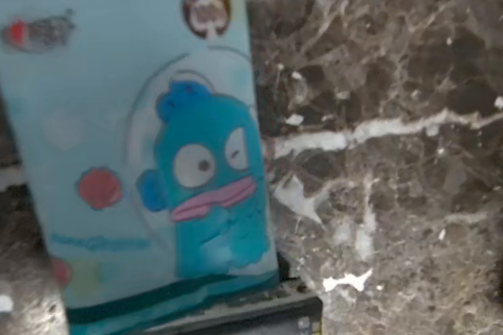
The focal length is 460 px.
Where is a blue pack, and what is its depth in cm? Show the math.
Position in the image: (124, 73)
Edges: (27, 174), (254, 106)
Apparent size = sqrt((254 - 27)**2 + (174 - 106)**2) = 237 px
Real size ~ 4.9 cm
Depth = focal length * real size / apparent size = 460 * 4.9 / 237 = 9.5 cm
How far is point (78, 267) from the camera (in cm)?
9.8
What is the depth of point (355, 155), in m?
0.14
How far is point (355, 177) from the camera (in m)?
0.15
